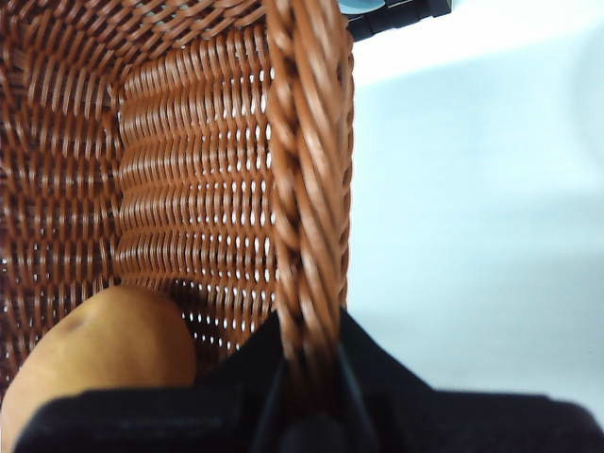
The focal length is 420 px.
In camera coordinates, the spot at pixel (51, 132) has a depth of 219mm.
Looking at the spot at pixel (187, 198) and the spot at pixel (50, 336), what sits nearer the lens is the spot at pixel (50, 336).
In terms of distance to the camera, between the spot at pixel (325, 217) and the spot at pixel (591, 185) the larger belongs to the spot at pixel (591, 185).
